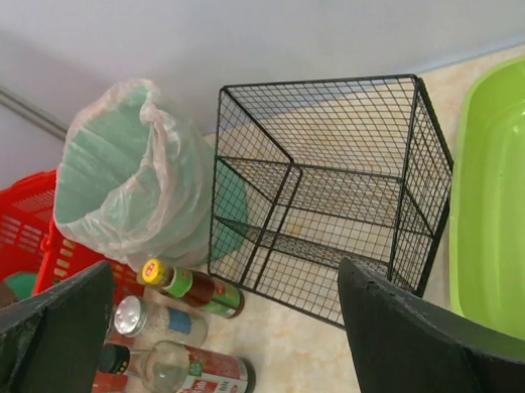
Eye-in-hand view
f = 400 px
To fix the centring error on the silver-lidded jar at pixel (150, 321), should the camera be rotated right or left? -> left
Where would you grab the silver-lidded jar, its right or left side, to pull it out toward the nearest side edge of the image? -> left
